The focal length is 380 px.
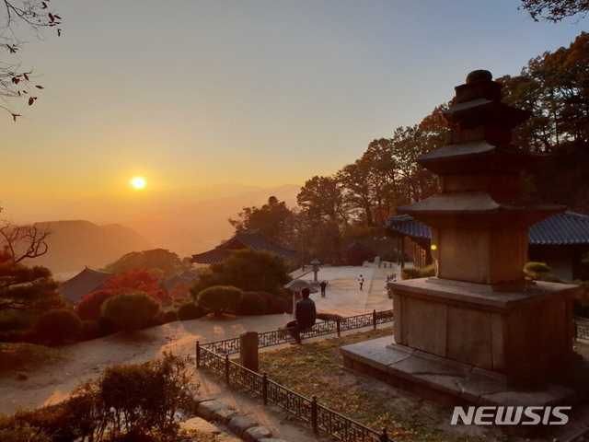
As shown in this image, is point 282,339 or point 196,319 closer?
point 282,339

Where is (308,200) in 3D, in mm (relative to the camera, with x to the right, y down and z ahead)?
(2239, -3250, 59906)

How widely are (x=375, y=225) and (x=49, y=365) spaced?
170ft

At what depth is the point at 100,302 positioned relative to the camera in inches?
776

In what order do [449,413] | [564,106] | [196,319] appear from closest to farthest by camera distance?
1. [449,413]
2. [196,319]
3. [564,106]

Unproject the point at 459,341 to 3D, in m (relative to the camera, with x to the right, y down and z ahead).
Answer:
(3.35, 2.43, 7.73)

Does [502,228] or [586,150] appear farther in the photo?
[586,150]

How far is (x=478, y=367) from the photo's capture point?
24.3ft

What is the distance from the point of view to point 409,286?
337 inches

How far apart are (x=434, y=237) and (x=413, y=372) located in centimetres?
302

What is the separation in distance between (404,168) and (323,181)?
12.8m

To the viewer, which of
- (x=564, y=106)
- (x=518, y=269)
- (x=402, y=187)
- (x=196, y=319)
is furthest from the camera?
(x=402, y=187)

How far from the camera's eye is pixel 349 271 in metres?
44.4

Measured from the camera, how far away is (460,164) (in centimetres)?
837

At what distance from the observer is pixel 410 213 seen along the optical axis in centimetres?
879

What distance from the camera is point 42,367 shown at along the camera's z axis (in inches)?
460

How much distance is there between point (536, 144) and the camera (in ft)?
123

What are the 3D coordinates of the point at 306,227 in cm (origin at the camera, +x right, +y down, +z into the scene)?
(167, 100, 5556)

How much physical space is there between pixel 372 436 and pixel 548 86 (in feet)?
120

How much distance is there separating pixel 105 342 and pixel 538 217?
599 inches

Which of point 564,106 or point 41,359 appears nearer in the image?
point 41,359

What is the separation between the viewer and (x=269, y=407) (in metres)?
7.73

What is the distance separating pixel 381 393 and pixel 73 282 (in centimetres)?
4646
